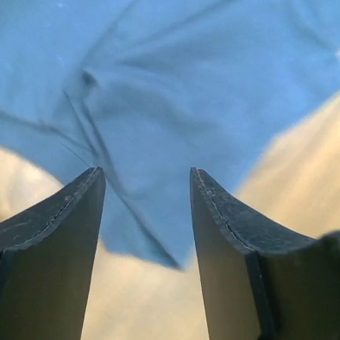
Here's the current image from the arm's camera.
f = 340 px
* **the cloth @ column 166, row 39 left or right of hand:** Right
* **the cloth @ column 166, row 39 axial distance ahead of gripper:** 0.143 m
